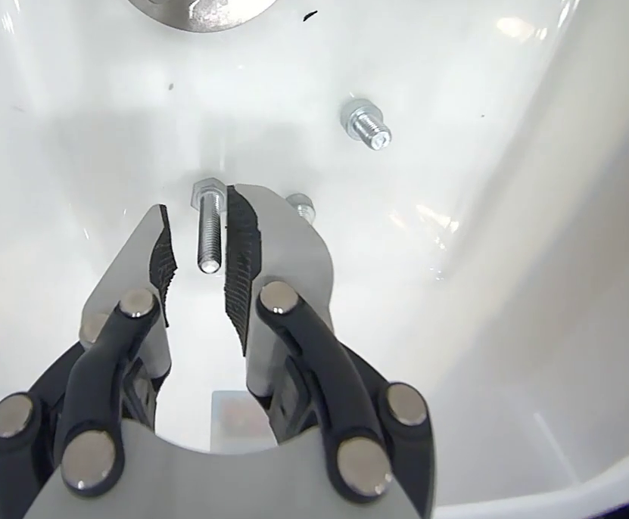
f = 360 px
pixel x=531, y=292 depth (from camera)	0.212 m
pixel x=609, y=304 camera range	0.171 m
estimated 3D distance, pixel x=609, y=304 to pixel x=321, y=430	0.157 m
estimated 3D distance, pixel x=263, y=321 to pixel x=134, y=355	0.029 m
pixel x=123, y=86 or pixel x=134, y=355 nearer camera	pixel x=134, y=355
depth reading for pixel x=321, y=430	0.069 m
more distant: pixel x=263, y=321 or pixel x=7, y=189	pixel x=7, y=189
